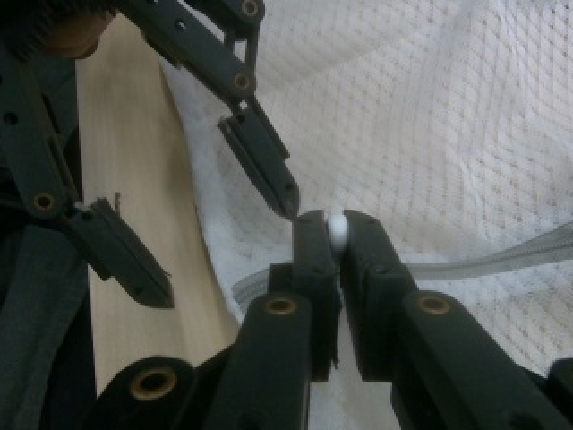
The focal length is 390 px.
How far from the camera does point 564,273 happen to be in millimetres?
141

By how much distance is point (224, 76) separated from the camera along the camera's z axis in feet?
0.429

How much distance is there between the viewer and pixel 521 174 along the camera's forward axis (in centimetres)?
15.6

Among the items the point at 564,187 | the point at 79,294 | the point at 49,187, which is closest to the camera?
the point at 49,187

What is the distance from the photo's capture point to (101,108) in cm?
20.8

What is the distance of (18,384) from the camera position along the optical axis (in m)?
0.205

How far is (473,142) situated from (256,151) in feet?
0.310

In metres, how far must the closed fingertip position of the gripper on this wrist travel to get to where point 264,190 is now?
0.043

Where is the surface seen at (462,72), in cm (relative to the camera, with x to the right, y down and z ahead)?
(8.1, -6.5, 17.6)

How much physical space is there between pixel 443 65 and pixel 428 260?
0.305 feet

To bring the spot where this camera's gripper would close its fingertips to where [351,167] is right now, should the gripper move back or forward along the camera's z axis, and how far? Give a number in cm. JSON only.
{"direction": "forward", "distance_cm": 5.8}

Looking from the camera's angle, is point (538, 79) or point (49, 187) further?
point (538, 79)

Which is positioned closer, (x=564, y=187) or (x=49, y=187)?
(x=49, y=187)

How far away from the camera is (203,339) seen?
15.6 centimetres

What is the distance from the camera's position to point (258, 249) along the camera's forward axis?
0.167 metres

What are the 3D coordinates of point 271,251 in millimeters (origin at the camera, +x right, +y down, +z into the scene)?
(-6, 16, 166)

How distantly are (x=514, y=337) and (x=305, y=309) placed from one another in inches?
4.33

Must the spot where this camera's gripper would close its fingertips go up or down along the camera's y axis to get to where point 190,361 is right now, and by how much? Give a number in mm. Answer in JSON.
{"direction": "down", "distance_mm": 51}

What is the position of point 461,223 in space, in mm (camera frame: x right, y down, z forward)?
(70, 3, 154)

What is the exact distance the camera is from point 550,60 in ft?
0.558

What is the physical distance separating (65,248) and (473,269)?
208mm

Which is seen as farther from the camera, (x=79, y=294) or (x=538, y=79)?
(x=79, y=294)

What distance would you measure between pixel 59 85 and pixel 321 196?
0.215 m

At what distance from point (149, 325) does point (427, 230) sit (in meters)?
0.120

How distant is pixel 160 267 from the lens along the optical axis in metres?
0.146

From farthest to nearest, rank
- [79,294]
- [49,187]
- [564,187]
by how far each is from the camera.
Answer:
[79,294]
[564,187]
[49,187]

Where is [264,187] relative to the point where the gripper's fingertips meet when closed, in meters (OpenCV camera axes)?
(-0.020, -0.017, 0.033)
